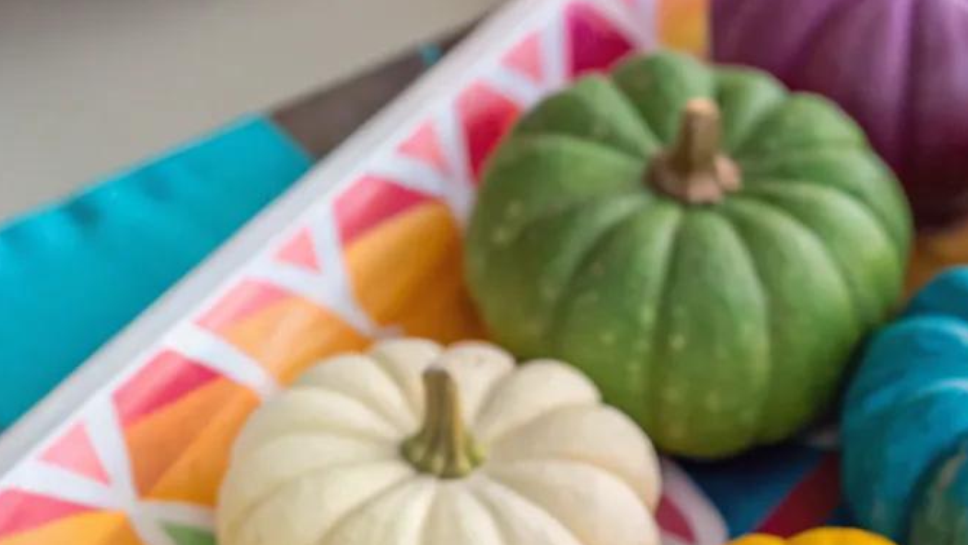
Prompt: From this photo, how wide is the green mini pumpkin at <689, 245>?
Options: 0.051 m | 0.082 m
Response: 0.082 m

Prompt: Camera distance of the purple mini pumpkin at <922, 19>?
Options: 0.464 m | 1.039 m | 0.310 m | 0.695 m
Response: 0.695 m

